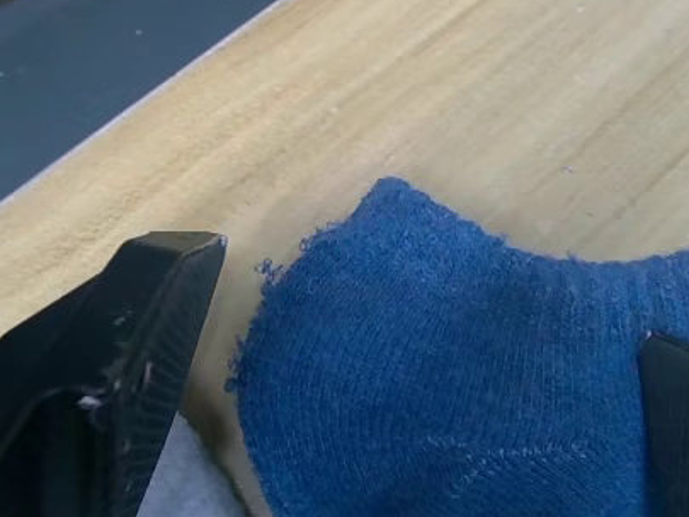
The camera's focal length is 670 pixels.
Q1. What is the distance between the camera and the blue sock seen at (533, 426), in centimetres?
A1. Close to 9.6 cm.

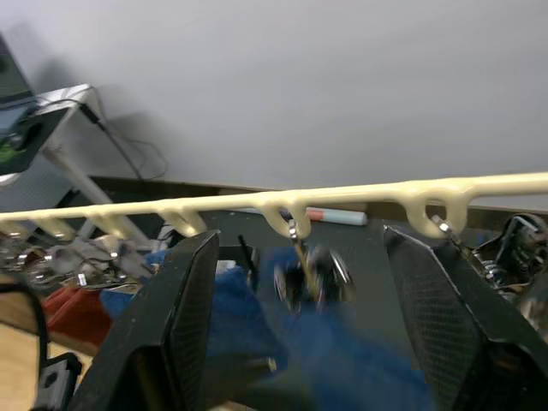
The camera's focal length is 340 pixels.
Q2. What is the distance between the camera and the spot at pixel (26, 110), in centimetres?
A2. Close to 94.6 cm.

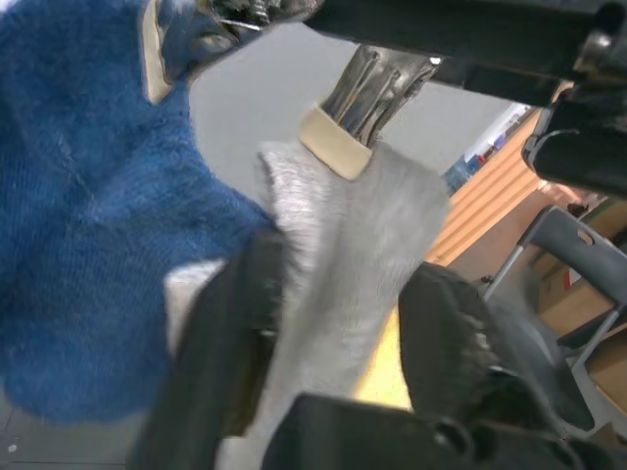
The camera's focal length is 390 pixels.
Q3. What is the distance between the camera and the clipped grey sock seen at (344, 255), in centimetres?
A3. Close to 9.9 cm.

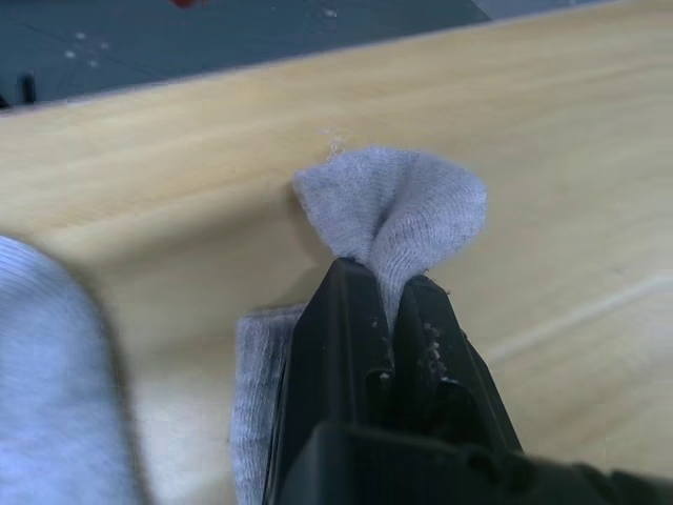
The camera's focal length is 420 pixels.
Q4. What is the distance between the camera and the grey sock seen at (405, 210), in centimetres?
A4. Close to 9.0 cm.

